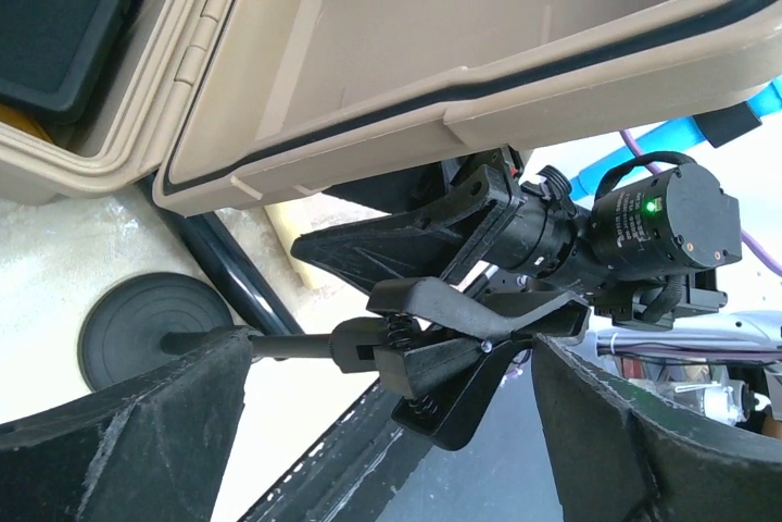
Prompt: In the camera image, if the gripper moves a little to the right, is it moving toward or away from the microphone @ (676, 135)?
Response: toward

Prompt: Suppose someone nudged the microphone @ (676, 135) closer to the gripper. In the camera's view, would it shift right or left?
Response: left

